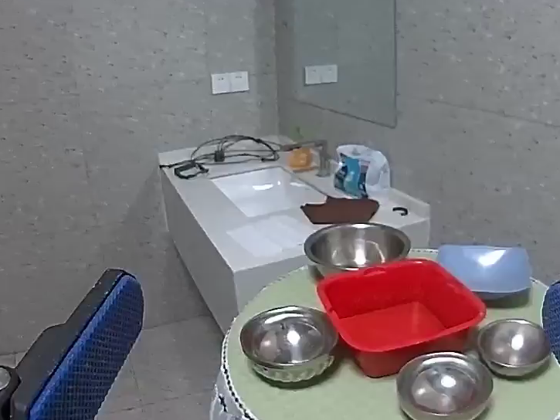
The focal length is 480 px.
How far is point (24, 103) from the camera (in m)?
1.71
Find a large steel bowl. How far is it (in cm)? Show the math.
Position in the image: (341, 246)
Edges: (305, 255), (405, 234)
Size in the image = sqrt((405 - 305)^2 + (255 - 234)^2) = 102 px
Physical size ≈ 20.3 cm
Depth = focal length * physical size / size in the image = 480 * 20.3 / 102 = 95.5 cm
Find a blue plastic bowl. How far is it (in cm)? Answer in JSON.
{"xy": [491, 270], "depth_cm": 85.0}
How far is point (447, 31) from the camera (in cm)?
123.1
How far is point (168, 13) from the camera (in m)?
1.96
